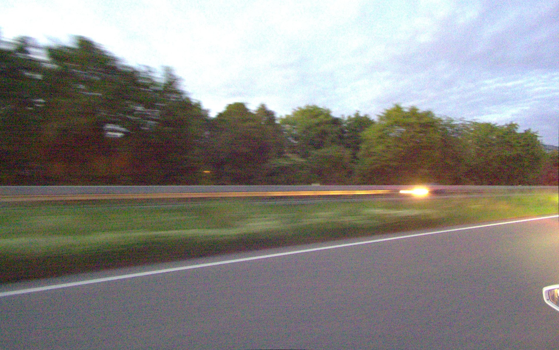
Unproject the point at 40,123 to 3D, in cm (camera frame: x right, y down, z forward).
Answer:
(-1242, -266, 1479)

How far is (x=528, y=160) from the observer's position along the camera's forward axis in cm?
4322

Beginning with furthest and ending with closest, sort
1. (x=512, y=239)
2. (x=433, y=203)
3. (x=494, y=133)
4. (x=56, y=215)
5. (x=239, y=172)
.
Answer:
(x=494, y=133)
(x=239, y=172)
(x=433, y=203)
(x=512, y=239)
(x=56, y=215)

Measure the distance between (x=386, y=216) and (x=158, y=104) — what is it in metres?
16.1

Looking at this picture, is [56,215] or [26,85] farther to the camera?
[26,85]

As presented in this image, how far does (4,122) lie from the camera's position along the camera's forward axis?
14.1 meters

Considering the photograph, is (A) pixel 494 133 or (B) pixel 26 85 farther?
(A) pixel 494 133

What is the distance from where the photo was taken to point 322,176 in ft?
91.6

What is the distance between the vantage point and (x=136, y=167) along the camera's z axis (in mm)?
19226

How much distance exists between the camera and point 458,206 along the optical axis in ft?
37.7

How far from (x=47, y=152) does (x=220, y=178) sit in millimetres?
11272

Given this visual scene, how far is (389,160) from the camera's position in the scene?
3086 centimetres

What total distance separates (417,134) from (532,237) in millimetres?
24316

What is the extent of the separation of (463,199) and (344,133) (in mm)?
38783

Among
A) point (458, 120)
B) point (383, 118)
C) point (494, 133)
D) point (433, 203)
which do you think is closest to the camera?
point (433, 203)

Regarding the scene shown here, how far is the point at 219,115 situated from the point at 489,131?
1527 inches

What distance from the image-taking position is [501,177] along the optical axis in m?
43.9

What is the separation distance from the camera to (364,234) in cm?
721

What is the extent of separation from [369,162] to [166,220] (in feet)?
91.6

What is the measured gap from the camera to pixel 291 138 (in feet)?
148

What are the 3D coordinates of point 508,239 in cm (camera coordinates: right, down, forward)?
(556, 147, 702)

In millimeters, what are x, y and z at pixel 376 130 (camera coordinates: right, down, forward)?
(10264, -4854, 30999)

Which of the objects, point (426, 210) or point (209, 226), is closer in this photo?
point (209, 226)
